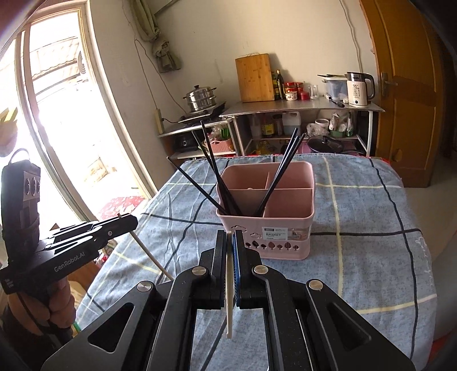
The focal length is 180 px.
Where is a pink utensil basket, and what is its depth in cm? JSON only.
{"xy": [285, 225], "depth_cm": 23.4}
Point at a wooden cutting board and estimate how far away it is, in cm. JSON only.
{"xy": [254, 76], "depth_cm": 128.0}
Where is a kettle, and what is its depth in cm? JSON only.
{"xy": [358, 88], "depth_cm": 72.4}
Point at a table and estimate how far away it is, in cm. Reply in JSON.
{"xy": [371, 228], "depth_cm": 26.0}
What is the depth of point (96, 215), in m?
2.041
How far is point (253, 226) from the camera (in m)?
0.256
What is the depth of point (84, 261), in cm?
10.0
